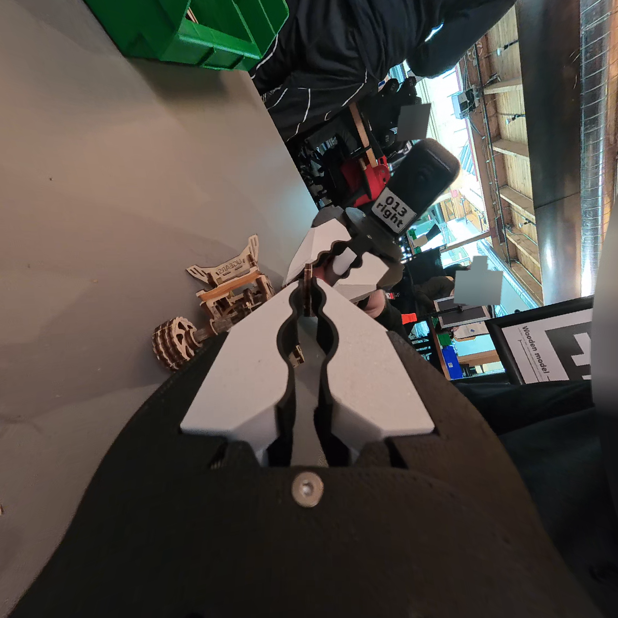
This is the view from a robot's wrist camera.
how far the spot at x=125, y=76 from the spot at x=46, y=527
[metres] It comes to 0.281 metres.
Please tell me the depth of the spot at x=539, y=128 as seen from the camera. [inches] The depth is 122.3 inches.
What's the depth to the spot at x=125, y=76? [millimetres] It's roughly 197 millimetres from the lens.
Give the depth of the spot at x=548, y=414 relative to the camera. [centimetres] It's about 28.5 centimetres away.
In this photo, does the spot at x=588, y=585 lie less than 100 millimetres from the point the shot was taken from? no
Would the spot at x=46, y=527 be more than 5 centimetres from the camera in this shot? yes
